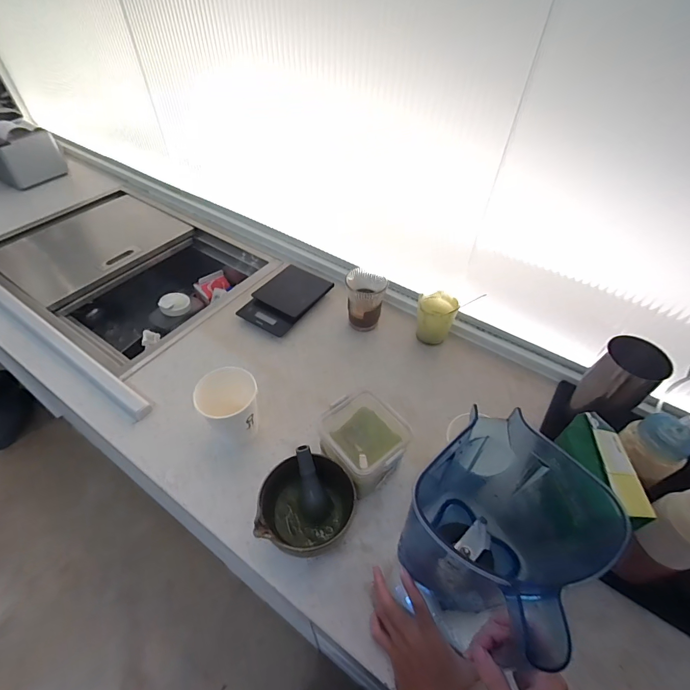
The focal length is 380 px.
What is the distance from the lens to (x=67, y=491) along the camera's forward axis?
1.432m

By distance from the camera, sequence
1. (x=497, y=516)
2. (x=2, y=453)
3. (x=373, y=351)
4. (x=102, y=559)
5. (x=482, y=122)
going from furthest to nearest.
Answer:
(x=2, y=453)
(x=102, y=559)
(x=373, y=351)
(x=482, y=122)
(x=497, y=516)

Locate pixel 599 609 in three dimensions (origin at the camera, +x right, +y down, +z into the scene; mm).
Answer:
(310, 323, 470)

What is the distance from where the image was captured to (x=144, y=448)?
607 mm

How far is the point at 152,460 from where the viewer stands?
0.594 metres

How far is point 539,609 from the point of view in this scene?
0.976 feet

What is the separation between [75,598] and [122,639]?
202mm

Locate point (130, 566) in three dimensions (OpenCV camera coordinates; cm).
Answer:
(-65.9, 68.1, 118.3)

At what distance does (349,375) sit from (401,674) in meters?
0.425

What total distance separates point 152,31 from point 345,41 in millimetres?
426

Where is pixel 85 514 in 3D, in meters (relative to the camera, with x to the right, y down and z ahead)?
(-0.902, 0.588, 1.339)

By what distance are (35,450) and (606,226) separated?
193.8cm

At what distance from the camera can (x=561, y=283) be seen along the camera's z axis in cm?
77.3

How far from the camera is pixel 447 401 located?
68.7cm

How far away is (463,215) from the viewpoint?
664 mm

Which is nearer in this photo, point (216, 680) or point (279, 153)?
point (279, 153)

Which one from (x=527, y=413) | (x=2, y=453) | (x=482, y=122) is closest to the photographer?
(x=482, y=122)

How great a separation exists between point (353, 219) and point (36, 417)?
153.2 centimetres

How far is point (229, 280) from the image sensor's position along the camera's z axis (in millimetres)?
998

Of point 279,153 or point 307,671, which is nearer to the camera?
point 279,153

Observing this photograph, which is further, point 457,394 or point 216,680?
point 216,680

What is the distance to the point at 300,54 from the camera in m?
0.758

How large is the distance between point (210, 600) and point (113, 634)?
0.269 metres
